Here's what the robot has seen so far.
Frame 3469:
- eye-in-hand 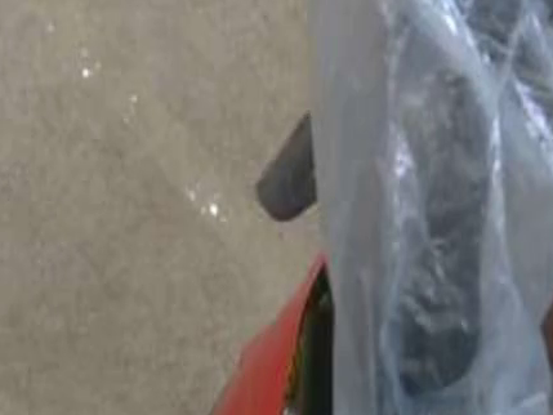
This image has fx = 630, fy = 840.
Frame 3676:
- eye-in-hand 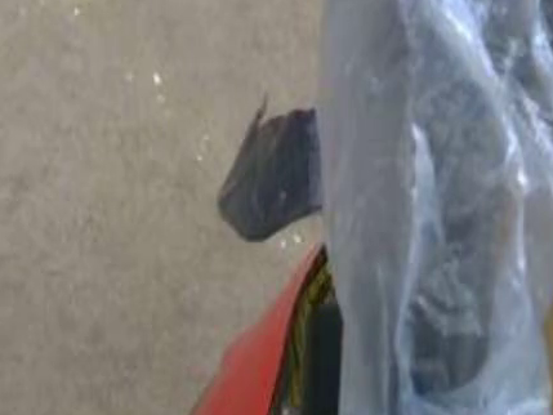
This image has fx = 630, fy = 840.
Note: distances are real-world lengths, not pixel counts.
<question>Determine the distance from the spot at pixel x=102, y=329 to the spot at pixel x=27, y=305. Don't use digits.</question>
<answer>six centimetres</answer>
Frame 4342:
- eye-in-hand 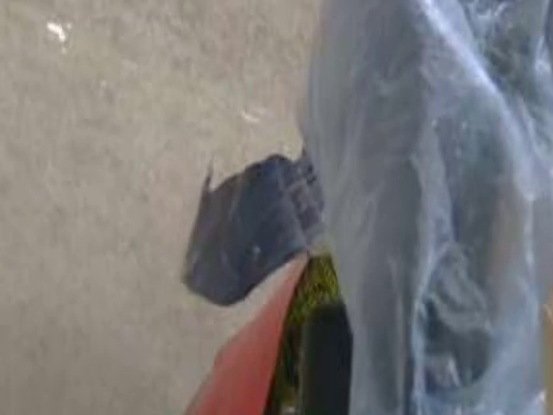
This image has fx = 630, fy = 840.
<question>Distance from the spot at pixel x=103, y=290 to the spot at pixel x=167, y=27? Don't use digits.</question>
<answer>twenty-two centimetres</answer>
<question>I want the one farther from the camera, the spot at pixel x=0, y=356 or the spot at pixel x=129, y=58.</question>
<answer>the spot at pixel x=129, y=58</answer>
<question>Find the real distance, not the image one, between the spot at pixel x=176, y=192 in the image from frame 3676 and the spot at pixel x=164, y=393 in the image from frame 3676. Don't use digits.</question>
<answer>fifteen centimetres</answer>
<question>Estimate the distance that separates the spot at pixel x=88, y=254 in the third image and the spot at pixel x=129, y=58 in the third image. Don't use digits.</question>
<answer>sixteen centimetres</answer>
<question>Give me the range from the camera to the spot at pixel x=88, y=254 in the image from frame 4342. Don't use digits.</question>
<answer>fifty centimetres</answer>
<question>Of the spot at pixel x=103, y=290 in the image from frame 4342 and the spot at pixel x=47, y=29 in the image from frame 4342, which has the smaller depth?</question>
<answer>the spot at pixel x=103, y=290 in the image from frame 4342</answer>
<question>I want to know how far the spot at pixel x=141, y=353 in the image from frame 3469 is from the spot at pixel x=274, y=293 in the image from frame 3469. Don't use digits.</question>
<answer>thirteen centimetres</answer>
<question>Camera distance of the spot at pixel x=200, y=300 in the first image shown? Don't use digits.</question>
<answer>fifty-five centimetres</answer>
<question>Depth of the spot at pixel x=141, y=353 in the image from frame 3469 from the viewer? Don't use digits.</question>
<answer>fifty-one centimetres</answer>
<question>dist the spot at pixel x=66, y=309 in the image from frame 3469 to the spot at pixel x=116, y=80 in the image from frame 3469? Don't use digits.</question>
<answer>eighteen centimetres</answer>
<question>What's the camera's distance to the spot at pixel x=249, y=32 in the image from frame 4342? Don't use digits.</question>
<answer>sixty-six centimetres</answer>
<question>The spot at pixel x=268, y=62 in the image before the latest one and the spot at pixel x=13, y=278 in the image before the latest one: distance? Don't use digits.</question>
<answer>thirty-three centimetres</answer>
